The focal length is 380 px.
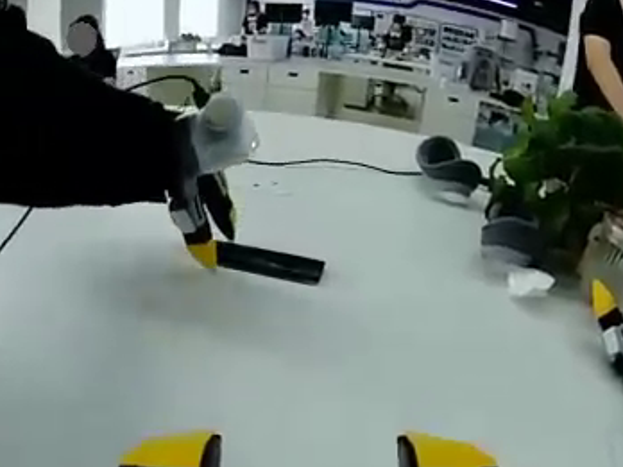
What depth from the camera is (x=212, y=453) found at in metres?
0.091

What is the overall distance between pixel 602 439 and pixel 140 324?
1.643 feet

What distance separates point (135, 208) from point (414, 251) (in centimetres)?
44.3

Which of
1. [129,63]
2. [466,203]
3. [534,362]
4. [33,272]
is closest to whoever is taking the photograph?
[534,362]

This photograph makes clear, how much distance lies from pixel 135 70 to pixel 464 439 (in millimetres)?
3559

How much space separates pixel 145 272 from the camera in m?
0.432

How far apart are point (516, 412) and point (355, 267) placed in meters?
0.263

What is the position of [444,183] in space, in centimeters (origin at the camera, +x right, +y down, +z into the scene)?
(25.4, -9.9, 68.8)

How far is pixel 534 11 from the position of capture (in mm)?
3968

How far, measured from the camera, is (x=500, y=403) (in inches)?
11.96

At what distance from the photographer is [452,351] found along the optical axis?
0.362m

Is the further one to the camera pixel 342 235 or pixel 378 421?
pixel 342 235

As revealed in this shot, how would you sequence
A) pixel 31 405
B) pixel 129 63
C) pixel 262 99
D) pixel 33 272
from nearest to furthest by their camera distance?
1. pixel 31 405
2. pixel 33 272
3. pixel 262 99
4. pixel 129 63

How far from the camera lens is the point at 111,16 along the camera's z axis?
3753mm

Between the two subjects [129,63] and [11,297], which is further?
[129,63]

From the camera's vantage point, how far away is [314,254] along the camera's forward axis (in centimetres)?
49.4

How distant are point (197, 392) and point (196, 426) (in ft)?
0.116

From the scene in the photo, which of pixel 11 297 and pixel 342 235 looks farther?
pixel 342 235

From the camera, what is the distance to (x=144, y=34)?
4.376 m

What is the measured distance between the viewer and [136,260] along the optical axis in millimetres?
451

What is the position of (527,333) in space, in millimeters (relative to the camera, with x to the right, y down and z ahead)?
(260, 115, 389)

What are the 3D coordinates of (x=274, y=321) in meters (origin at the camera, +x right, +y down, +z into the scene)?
(-0.038, 0.091, 0.383)

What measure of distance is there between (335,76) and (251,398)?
3.079 metres
